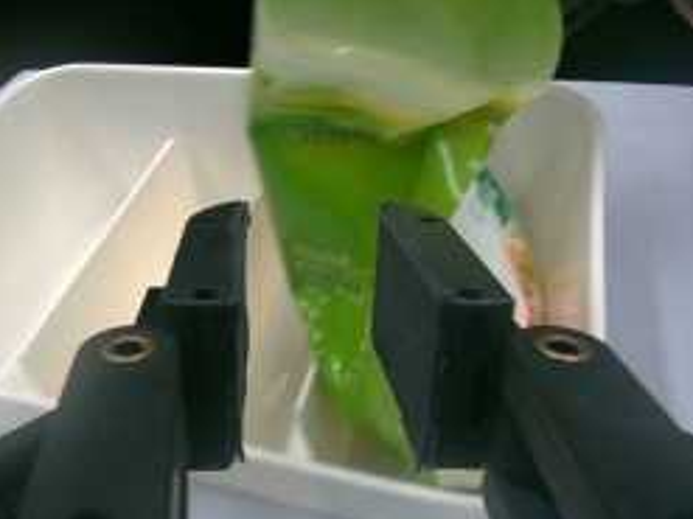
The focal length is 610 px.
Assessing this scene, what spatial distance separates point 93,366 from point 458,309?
0.047 metres

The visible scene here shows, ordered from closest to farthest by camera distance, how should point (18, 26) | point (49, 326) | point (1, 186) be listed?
point (49, 326)
point (1, 186)
point (18, 26)

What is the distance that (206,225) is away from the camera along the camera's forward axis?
0.110m

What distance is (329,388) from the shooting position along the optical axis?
174 mm

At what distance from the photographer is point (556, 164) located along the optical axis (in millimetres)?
231

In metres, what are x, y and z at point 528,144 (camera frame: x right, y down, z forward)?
(0.067, -0.043, 0.239)

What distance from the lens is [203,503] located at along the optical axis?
210 millimetres

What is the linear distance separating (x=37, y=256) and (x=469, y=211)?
0.209m

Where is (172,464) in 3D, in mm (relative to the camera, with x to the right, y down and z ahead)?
(-17, 20, 58)

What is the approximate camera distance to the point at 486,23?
5.37 inches

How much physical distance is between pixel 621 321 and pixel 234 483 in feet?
0.564

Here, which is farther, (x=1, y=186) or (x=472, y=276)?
(x=1, y=186)

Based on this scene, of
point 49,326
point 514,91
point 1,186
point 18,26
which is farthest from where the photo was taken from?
point 18,26

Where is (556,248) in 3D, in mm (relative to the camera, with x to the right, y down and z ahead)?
(70, -4, 214)

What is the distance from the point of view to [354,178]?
0.161 meters

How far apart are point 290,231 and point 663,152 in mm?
261

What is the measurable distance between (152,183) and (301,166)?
0.120m

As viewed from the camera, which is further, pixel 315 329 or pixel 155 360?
pixel 315 329

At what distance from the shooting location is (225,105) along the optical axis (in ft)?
0.839

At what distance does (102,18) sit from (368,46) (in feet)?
3.446

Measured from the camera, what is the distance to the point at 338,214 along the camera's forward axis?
0.163 metres

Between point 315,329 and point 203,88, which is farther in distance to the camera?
point 203,88

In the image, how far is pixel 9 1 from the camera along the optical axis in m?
1.060
